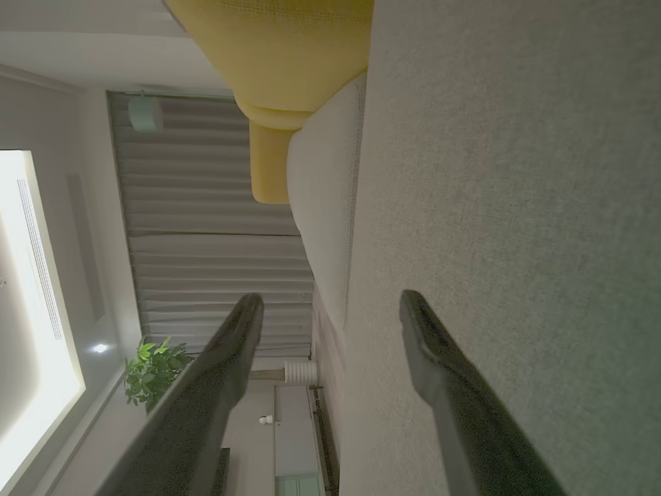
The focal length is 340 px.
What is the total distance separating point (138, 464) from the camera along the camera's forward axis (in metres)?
0.054

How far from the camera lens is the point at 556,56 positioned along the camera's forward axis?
0.131 metres

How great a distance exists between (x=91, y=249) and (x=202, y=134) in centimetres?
173.7

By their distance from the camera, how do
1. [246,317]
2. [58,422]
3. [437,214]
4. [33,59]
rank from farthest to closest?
[58,422]
[33,59]
[437,214]
[246,317]

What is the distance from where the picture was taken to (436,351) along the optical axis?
8.1cm

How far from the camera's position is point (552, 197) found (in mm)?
132

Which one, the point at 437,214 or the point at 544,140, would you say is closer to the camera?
the point at 544,140

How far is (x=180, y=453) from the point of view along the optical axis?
0.188 feet

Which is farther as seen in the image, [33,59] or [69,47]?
[33,59]

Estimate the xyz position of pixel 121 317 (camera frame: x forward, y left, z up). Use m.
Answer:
(4.010, 2.536, -0.838)

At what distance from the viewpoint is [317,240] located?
34.71 inches

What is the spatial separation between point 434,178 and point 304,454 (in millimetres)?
2832

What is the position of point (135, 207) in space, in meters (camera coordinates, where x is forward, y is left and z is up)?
(3.741, 2.150, 0.450)

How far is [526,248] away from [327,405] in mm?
3248

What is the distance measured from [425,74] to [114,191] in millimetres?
4172

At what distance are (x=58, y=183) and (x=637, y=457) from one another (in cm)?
401.9

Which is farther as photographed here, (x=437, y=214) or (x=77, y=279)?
(x=77, y=279)

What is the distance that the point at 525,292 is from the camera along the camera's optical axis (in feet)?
0.465

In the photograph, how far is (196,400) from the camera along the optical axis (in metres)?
0.067

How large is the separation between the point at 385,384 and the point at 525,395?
15.5 centimetres

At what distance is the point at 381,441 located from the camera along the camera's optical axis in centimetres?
28.9

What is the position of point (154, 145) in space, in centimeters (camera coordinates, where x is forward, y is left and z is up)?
(361.4, 184.7, 107.0)

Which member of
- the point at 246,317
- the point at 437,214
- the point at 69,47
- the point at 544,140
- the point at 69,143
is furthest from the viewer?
the point at 69,143
